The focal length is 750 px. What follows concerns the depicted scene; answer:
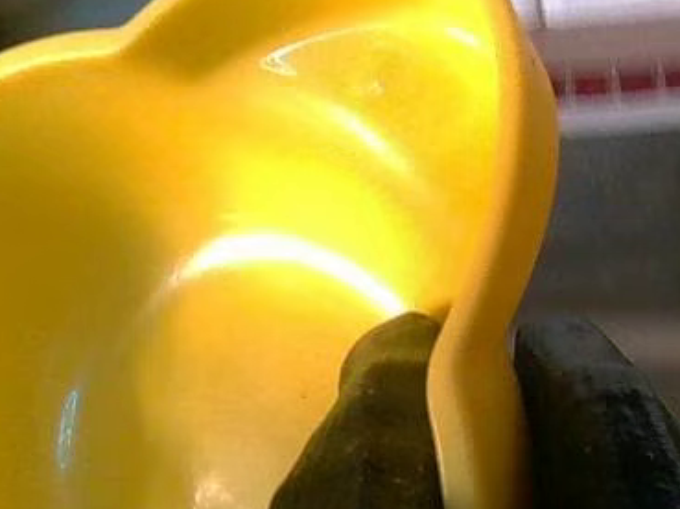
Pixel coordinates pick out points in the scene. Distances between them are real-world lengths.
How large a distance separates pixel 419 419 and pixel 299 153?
0.069 m

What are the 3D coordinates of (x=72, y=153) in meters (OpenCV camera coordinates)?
(-0.044, -0.016, 0.127)

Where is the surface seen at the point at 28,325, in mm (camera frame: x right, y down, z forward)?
(-55, 13, 136)

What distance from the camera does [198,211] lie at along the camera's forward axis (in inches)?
5.44

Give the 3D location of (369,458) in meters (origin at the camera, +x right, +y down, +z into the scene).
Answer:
(0.003, 0.017, 0.062)

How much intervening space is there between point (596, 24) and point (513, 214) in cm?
33.9

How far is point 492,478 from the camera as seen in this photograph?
2.40 inches

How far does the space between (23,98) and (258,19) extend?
4.1cm

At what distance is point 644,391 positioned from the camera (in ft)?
0.222

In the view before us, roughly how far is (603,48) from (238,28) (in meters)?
0.283

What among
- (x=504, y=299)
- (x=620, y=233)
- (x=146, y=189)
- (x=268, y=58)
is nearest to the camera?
(x=504, y=299)

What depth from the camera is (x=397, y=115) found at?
109 mm

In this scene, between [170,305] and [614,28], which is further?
[614,28]

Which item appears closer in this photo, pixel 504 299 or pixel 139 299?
pixel 504 299

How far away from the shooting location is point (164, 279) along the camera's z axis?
142mm

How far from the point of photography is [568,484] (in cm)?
6.2

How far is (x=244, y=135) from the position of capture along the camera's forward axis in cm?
12.7

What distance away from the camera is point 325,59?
0.110 metres

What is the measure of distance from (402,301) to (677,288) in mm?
280

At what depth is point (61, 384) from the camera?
0.452ft

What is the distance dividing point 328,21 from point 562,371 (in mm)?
59

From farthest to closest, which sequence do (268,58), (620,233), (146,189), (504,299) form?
(620,233), (146,189), (268,58), (504,299)

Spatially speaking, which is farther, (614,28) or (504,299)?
(614,28)
